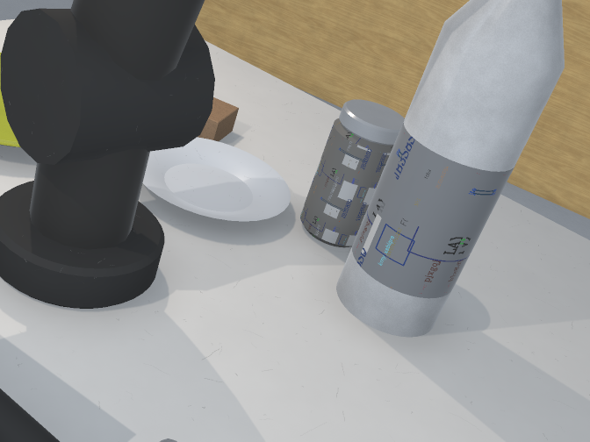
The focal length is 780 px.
> Quick one: the surface at (x=320, y=297) or the plate at (x=217, y=181), which is farther out from the camera?
(A) the plate at (x=217, y=181)
(B) the surface at (x=320, y=297)
A
> Estimate the distance between the camera and the jar at (x=349, y=171).
(A) 675 mm
(B) 337 mm
(C) 168 mm
A
> From where this photo was taken, how far away is the surface at (x=388, y=251)?
(A) 598 mm
(B) 1254 mm
A
> How much distance separates the camera from the surface at (x=294, y=117)?
(A) 954 mm
(B) 1687 mm
A
> camera to the surface at (x=143, y=415) distance pls
(A) 473 mm
(B) 4757 mm
(C) 1020 mm
(D) 2203 mm
A
